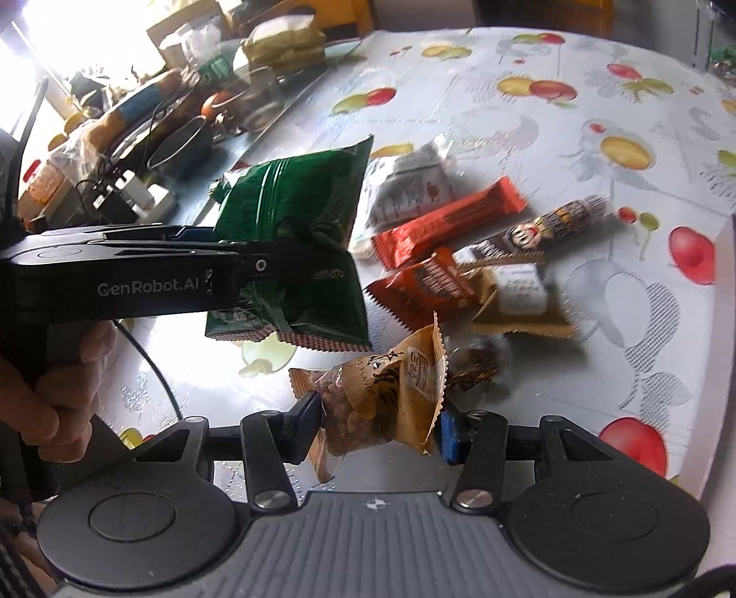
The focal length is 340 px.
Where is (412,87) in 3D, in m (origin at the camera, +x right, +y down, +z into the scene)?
(0.049, -0.307, 0.386)

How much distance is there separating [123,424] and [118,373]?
0.069 meters

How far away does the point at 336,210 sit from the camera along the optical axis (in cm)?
17.5

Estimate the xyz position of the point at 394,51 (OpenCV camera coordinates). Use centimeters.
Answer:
(3.3, -46.3, 46.9)

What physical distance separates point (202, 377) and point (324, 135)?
314 mm

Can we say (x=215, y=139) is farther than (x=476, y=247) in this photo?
Yes

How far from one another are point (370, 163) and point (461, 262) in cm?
12.7

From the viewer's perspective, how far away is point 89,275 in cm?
7.4

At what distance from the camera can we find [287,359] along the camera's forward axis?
0.249m

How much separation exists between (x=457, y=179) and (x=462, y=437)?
0.245 m

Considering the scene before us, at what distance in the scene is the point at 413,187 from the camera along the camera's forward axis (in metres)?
0.262

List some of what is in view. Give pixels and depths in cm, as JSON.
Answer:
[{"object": "tan nut packet", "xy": [391, 391], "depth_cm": 12.6}, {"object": "brown-orange packet", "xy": [428, 285], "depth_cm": 21.4}, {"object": "orange bar", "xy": [451, 221], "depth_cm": 24.4}, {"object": "fruit-print tablecloth", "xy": [529, 138], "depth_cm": 27.9}, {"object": "dark chocolate tube", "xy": [543, 230], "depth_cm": 21.2}, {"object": "gold packet", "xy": [520, 304], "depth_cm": 18.2}]

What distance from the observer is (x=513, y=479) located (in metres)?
0.150

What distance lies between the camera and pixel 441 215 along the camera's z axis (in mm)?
247

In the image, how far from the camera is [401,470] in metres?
0.191

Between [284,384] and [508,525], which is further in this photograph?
[284,384]

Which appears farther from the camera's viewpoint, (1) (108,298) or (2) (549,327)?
(2) (549,327)

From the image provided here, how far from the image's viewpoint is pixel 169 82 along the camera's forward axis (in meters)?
0.506
